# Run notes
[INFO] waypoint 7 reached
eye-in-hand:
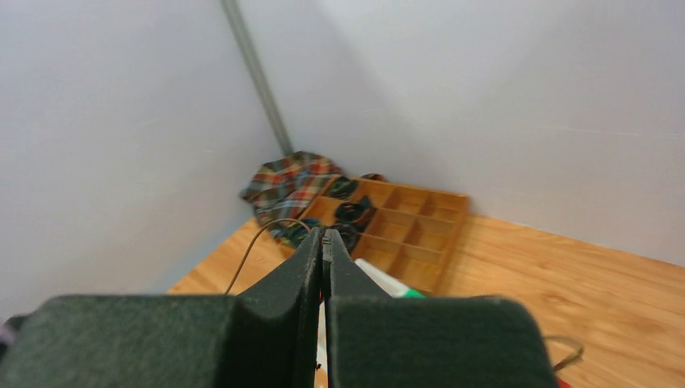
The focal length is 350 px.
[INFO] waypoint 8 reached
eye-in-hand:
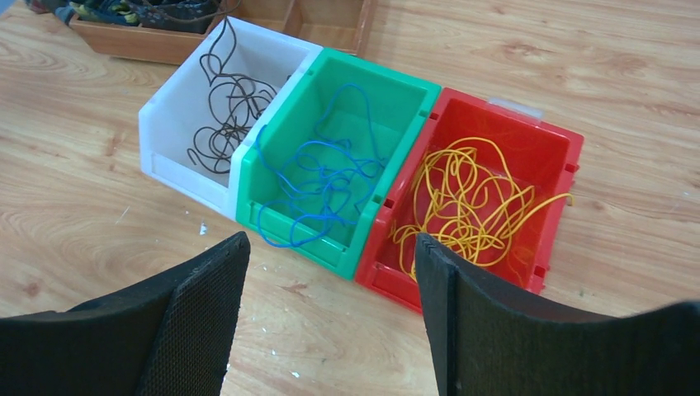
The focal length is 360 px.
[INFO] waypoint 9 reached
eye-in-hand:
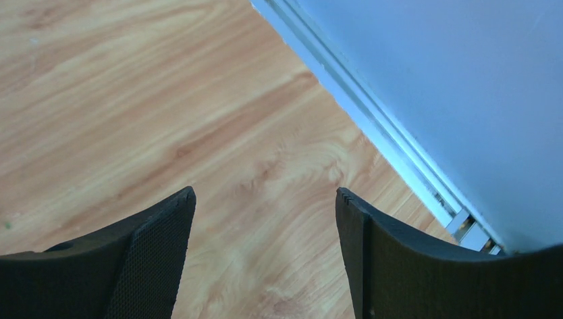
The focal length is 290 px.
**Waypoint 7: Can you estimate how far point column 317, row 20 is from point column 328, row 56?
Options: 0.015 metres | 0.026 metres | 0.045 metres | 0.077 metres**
0.077 metres

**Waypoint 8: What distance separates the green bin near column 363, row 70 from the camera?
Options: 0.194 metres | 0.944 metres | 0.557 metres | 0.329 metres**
0.329 metres

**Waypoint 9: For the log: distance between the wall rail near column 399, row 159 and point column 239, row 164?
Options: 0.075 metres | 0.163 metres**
0.163 metres

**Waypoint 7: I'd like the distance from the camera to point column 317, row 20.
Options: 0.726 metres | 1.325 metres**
0.726 metres

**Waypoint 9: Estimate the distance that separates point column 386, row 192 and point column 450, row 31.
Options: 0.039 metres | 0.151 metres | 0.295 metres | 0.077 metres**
0.151 metres

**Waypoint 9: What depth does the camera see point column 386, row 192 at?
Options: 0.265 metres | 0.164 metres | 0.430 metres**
0.265 metres

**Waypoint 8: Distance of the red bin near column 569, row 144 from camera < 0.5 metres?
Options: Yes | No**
Yes

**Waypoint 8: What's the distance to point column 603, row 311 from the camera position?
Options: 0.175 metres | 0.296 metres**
0.296 metres

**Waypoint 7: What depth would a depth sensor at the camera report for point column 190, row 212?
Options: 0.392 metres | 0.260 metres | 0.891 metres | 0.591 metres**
0.891 metres

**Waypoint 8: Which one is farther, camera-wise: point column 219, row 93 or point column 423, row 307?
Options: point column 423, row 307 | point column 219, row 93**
point column 219, row 93

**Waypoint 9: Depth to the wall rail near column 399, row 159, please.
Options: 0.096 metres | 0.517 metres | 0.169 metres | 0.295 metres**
0.295 metres

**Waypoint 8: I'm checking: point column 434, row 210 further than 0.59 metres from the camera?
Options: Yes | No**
No

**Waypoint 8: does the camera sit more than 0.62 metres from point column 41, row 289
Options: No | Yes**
No

